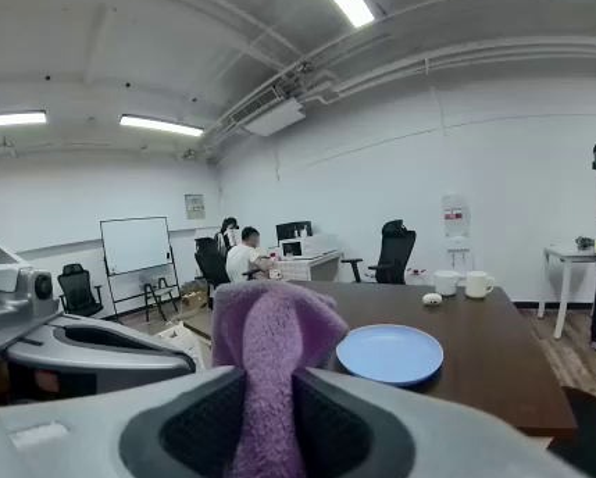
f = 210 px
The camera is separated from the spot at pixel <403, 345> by 0.53 m.
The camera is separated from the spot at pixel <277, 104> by 3.03 m.
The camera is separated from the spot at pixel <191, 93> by 2.76 m.
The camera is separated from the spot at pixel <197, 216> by 4.45 m.
